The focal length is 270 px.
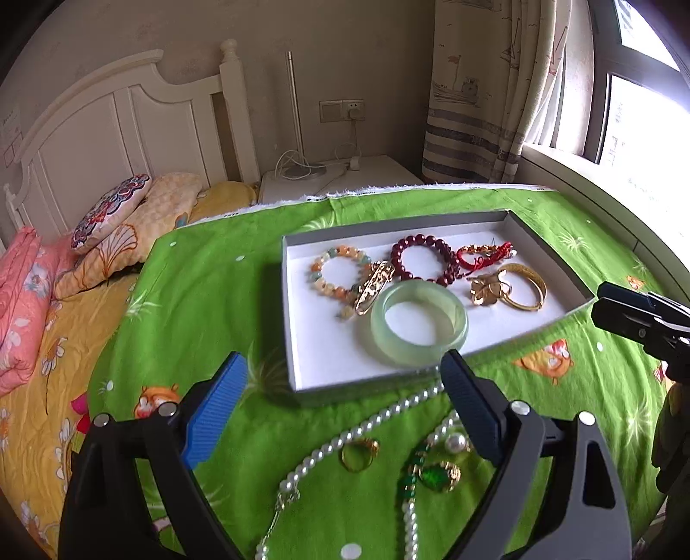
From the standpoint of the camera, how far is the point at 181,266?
289 millimetres

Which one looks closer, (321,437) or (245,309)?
(321,437)

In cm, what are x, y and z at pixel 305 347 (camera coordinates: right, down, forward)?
(-2.9, 4.9, 20.0)

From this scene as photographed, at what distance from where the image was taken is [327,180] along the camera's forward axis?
80.7cm

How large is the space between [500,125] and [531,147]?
134mm

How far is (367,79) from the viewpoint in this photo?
2.540 ft

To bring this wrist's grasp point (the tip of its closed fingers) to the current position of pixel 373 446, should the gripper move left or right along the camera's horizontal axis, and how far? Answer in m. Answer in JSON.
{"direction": "right", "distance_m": 0.019}

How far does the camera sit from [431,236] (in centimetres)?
28.3

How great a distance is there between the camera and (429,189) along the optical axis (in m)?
0.396

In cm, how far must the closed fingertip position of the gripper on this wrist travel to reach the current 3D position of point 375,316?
7.0

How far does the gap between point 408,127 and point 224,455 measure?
115.7 cm

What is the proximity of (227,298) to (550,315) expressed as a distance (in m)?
0.321

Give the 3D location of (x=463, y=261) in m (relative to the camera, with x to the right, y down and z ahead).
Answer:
(0.125, -0.024, 0.256)

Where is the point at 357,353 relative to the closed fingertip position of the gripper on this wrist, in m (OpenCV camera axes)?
(0.010, 0.018, 0.064)

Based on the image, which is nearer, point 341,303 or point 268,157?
point 341,303

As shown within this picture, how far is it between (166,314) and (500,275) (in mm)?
339

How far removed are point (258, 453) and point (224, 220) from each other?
32.5 cm

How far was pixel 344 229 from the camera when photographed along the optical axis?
0.900ft

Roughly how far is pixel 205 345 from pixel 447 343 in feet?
0.644

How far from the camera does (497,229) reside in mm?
304

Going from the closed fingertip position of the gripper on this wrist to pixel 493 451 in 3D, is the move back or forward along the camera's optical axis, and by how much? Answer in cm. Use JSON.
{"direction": "back", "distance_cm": 7.1}

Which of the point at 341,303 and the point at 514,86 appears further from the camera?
the point at 514,86

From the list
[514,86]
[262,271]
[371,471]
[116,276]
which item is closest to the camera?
[371,471]

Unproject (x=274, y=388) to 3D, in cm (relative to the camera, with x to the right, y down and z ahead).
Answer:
(-5.0, 7.6, 17.6)

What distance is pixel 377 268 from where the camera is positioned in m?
0.249

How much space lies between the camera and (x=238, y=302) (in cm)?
23.9

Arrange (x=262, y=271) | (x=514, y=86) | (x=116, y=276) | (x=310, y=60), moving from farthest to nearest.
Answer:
(x=310, y=60)
(x=116, y=276)
(x=514, y=86)
(x=262, y=271)
